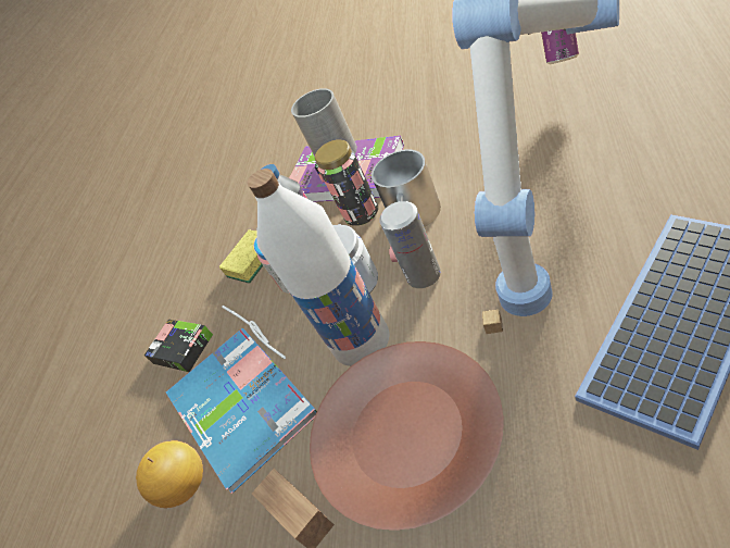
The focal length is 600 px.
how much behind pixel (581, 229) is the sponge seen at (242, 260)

17.7cm

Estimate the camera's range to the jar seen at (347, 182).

94.5cm

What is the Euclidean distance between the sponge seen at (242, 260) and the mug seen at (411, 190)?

32.0cm

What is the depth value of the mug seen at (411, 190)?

90.7cm

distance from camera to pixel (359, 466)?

72.2cm

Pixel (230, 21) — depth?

187.4cm

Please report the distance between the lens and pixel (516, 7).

60.4cm

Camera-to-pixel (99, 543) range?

78.7cm

